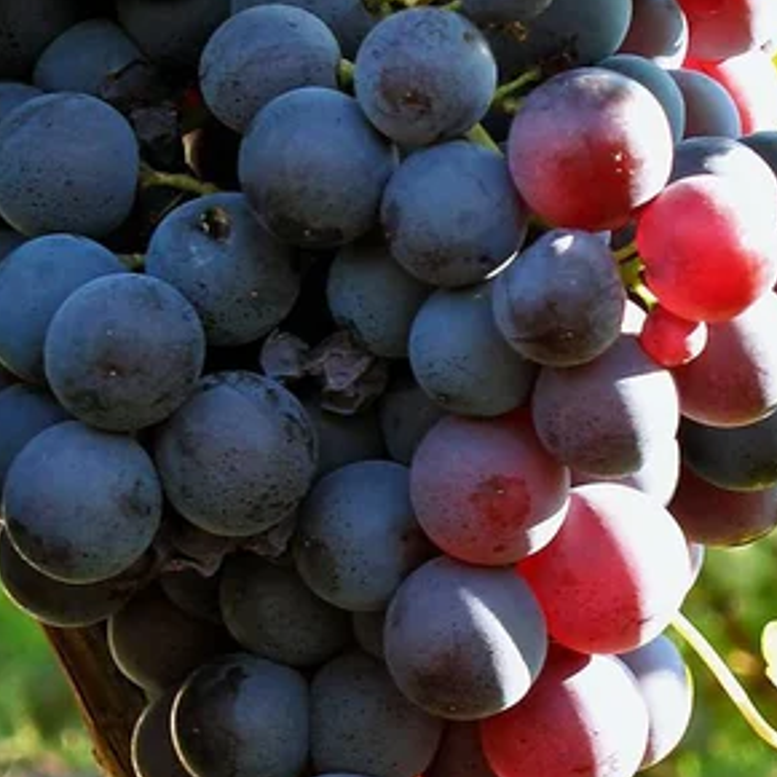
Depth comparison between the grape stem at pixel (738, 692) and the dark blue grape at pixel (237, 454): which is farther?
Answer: the grape stem
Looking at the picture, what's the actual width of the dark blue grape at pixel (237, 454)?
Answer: approximately 16 mm
